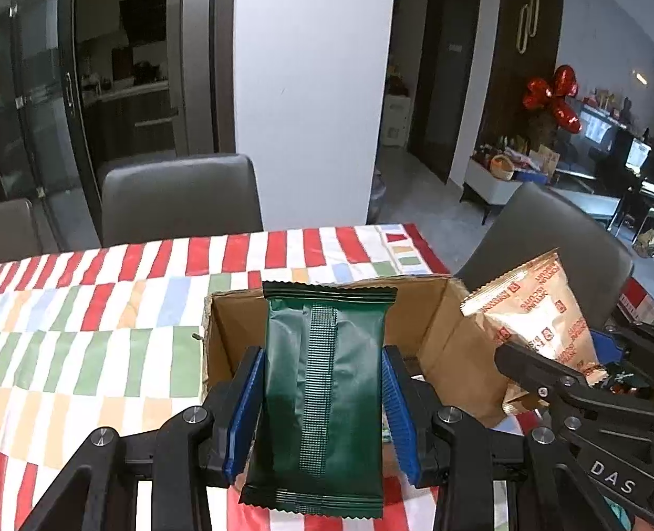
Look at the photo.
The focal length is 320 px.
From the look of it, the green packet seen at (320,399) is 4.0 in from the camera.
In this image, the depth of the surface at (409,138) is roughly 129.2 in.
The camera is separated from the surface at (83,254) by 20.1 in.
The depth of the surface at (498,323) is 5.7 in.
Measured from the camera, the surface at (189,274) is 19.4 in away.
Looking through the camera, the surface at (326,522) is about 9.2 in away.
The surface at (64,361) lies at a distance from the green packet seen at (320,399) of about 17.3 in.
The depth of the surface at (253,202) is 26.4 in.
